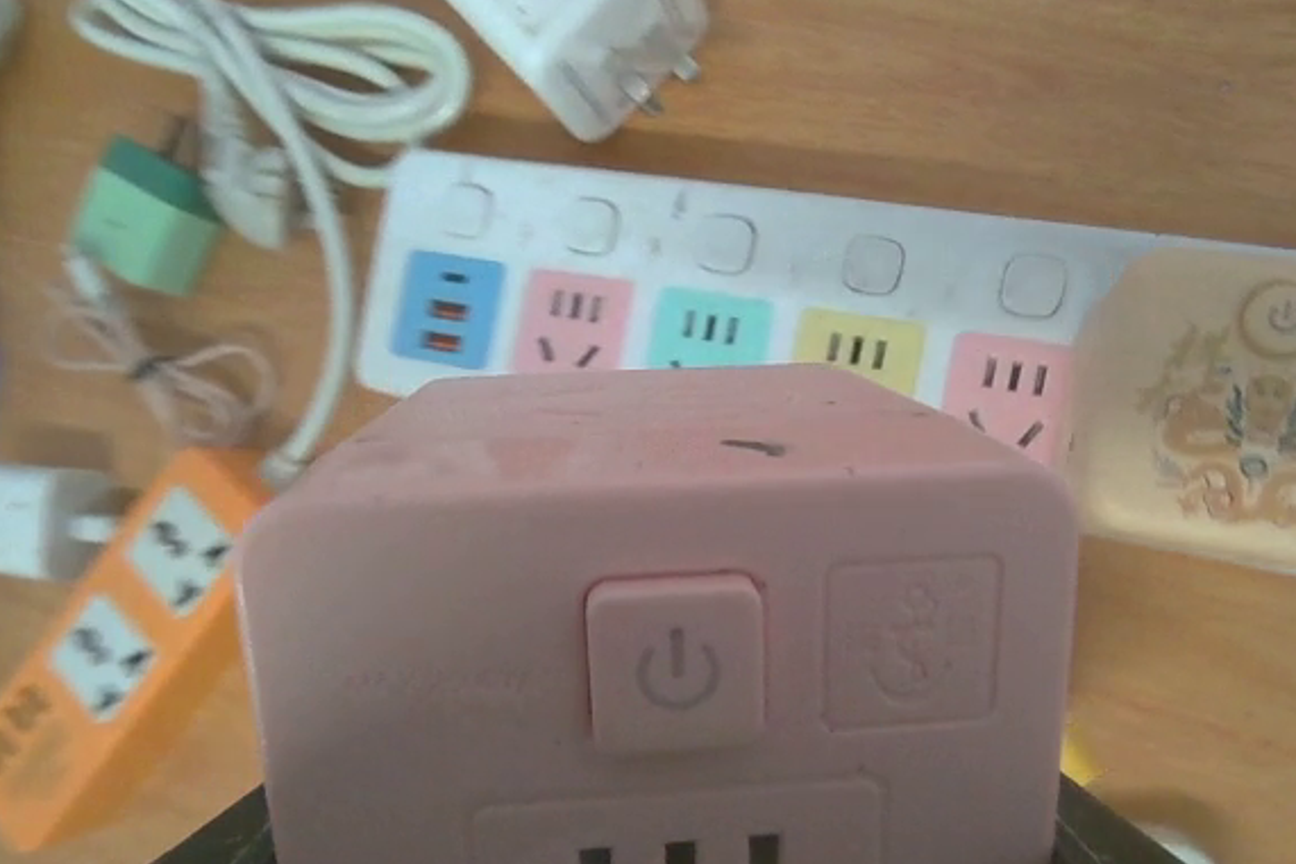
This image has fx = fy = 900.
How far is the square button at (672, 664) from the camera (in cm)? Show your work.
Actual size ~ 1.2 cm
Edge pixels: (591, 669), (763, 659)
Apparent size = sqrt((763 - 591)**2 + (669 - 659)**2) = 172 px
Depth = focal length * actual size / apparent size = 900 * 1.2 / 172 = 6.3 cm
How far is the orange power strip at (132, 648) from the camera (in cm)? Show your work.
Actual size ~ 5.5 cm
Edge pixels: (69, 604), (201, 697)
Apparent size = sqrt((201 - 69)**2 + (697 - 604)**2) = 161 px
Depth = focal length * actual size / apparent size = 900 * 5.5 / 161 = 30.7 cm
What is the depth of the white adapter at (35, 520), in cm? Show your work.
Actual size ~ 4.0 cm
Edge pixels: (31, 579), (39, 468)
Apparent size = sqrt((39 - 31)**2 + (579 - 468)**2) = 111 px
Depth = focal length * actual size / apparent size = 900 * 4.0 / 111 = 32.4 cm
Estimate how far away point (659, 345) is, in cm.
25.9
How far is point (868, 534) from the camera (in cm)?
6.2
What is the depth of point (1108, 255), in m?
0.23
